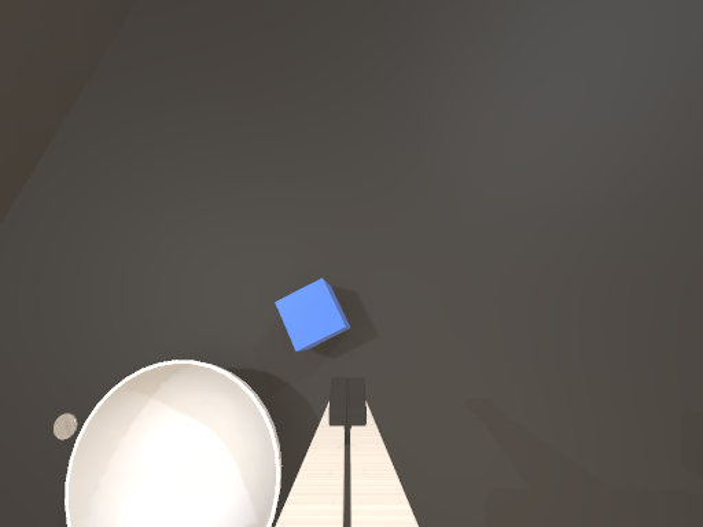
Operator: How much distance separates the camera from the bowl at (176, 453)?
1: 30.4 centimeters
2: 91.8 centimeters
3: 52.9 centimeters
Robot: 1: 30.4 centimeters
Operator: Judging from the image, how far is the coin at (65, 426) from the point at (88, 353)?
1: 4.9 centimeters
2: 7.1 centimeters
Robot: 2: 7.1 centimeters
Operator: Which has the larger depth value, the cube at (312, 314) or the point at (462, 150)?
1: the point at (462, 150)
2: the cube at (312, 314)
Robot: 1: the point at (462, 150)
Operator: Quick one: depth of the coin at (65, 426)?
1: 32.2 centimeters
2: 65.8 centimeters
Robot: 1: 32.2 centimeters
